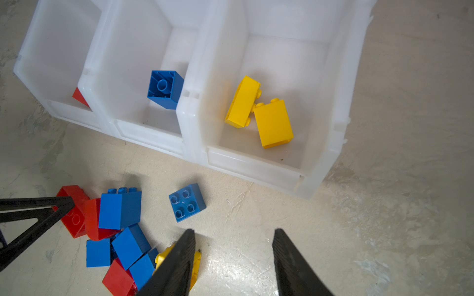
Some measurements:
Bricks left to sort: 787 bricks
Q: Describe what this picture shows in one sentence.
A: Red, blue and yellow toy bricks are being sorted into a white compartmented container, with more bricks lying on the surface beside it and dark gripper fingers in view.
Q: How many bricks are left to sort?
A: There are 787 bricks left to sort.
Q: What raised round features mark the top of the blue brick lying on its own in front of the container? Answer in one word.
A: Studs
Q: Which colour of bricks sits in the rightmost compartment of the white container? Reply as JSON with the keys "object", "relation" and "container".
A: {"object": "yellow bricks", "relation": "in", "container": "rightmost compartment of the white container"}
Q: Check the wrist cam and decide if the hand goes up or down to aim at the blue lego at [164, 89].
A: up
